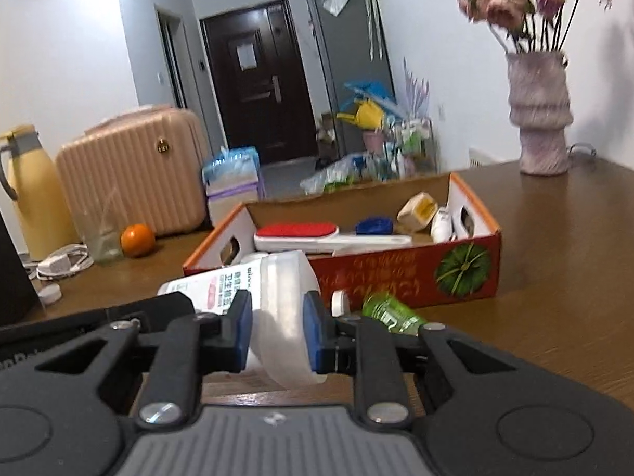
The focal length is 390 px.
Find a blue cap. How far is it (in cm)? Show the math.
Location: (374, 224)
Edge pixels: (355, 225), (393, 225)
Span in the image = 393 - 355 = 38 px
Actual span: about 5.6 cm
Distance from the camera = focal length * actual span / span in the image = 390 * 5.6 / 38 = 57.5 cm
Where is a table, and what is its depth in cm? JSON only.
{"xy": [587, 275], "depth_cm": 31.8}
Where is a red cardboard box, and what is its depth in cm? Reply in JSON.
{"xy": [405, 275], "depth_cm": 35.5}
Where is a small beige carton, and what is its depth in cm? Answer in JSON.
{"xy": [418, 211], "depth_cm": 50.5}
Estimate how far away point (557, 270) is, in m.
0.347
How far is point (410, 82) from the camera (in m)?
2.426
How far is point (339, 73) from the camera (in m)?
3.068
